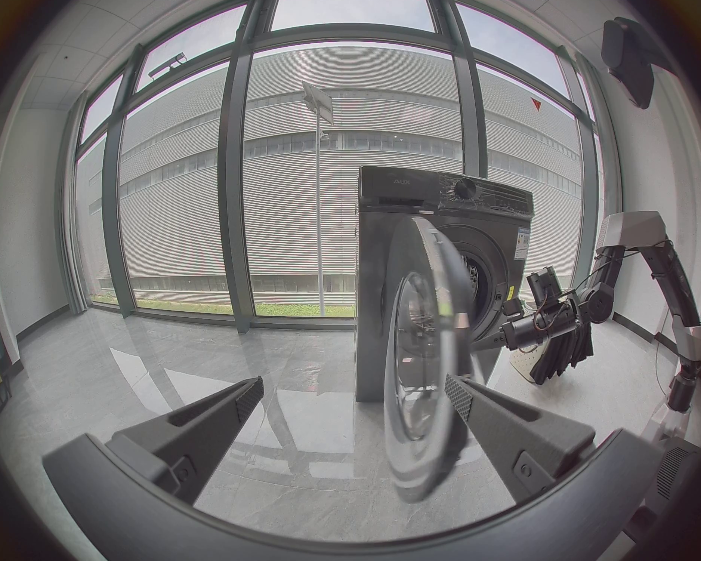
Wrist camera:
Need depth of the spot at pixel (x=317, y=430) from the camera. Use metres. 0.580 metres
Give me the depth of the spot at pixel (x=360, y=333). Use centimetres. 59.0 centimetres
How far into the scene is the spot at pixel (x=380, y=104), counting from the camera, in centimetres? 90.3 centimetres
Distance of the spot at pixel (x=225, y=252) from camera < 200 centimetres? Yes
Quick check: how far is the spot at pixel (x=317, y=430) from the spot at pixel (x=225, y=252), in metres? 1.033 metres
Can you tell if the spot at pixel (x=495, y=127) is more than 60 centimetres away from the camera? Yes
